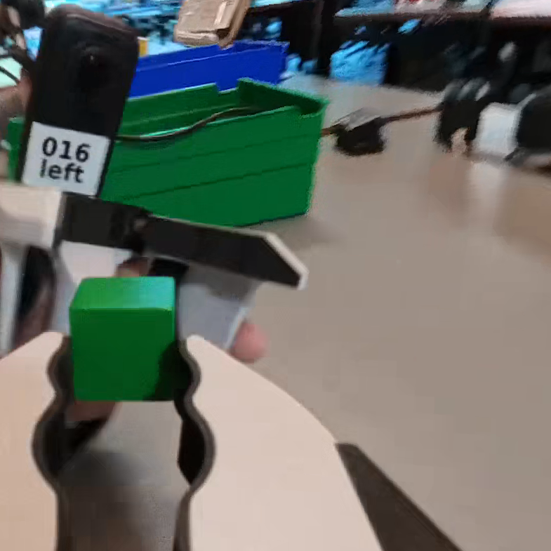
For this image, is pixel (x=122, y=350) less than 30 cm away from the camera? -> Yes
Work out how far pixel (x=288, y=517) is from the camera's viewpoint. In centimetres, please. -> 8 cm
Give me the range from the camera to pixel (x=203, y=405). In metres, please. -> 0.10 m
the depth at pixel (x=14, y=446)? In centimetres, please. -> 8 cm
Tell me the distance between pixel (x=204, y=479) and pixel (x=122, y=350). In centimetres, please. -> 5 cm
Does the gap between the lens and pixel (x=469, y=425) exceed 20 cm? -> Yes
